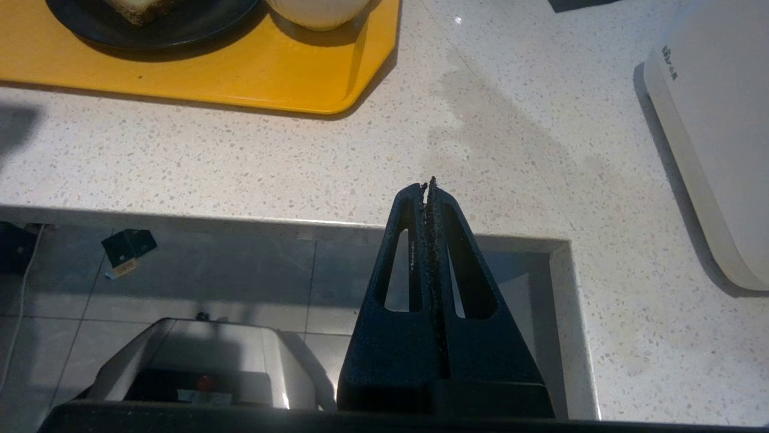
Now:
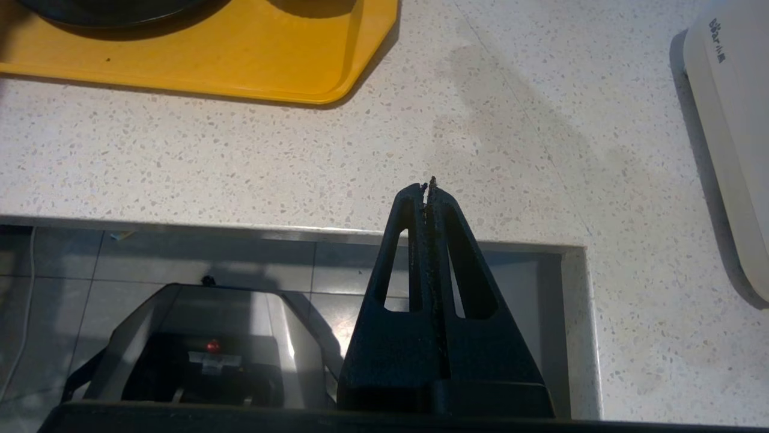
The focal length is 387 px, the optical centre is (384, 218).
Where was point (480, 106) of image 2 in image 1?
[470, 119]
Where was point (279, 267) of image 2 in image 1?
[274, 307]
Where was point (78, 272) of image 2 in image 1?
[68, 312]
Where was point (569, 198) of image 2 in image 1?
[552, 197]
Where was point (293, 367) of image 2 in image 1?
[285, 404]
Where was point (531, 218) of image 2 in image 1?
[519, 214]
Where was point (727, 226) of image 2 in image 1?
[698, 224]
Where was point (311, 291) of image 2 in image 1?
[306, 331]
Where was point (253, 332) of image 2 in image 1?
[245, 368]
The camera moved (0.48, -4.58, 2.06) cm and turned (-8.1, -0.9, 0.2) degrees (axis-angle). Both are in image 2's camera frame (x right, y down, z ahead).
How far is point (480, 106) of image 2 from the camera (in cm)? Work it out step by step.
Same point in image 1: (470, 119)
Lens distortion: small
Without the rotation = (470, 119) rotated by (8.1, 0.9, -0.2) degrees = (480, 57)
Shift in y = 57 - 106 = -49 px
Pixels from centre = 57 - 218 = -161 px
Depth = (focal length · move down - pixels from centre · move ahead) / shift = (387 · (-4.58) - (-161) · 2.06) / (-49) = (-1772.46 - (-331.66)) / (-49) = -1440.8 / (-49) = 29.4 cm
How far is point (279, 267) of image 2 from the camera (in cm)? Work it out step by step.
Same point in image 1: (274, 307)
Lens distortion: small
Without the rotation = (274, 307) rotated by (8.1, 0.9, -0.2) degrees = (283, 251)
Shift in y = 251 - 267 = -16 px
Pixels from centre = 251 - 218 = 33 px
Depth = (focal length · move down - pixels from centre · move ahead) / shift = (387 · (-4.58) - 33 · 2.06) / (-16) = (-1772.46 - 67.98) / (-16) = -1840.44 / (-16) = 115.0 cm
